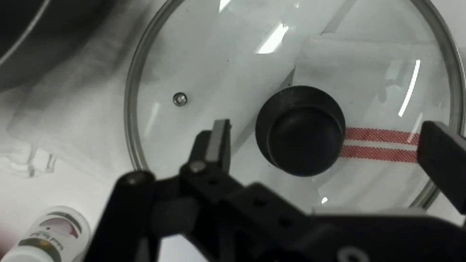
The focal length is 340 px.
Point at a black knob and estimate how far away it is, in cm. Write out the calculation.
Location: (300, 122)
Endpoints: (257, 115), (342, 144)
Span in the image = sqrt((342 - 257)^2 + (144 - 115)^2) = 90 px
True span ≈ 5.6 cm
Depth = focal length * true span / span in the image = 340 * 5.6 / 90 = 21.2 cm
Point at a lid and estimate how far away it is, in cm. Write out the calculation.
Location: (298, 35)
Endpoints: (142, 38), (464, 110)
Span in the image = sqrt((464 - 142)^2 + (110 - 38)^2) = 330 px
True span ≈ 24.2 cm
Depth = focal length * true span / span in the image = 340 * 24.2 / 330 = 24.9 cm
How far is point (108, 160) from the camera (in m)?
0.265
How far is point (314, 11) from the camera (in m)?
0.251
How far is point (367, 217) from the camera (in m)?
0.097
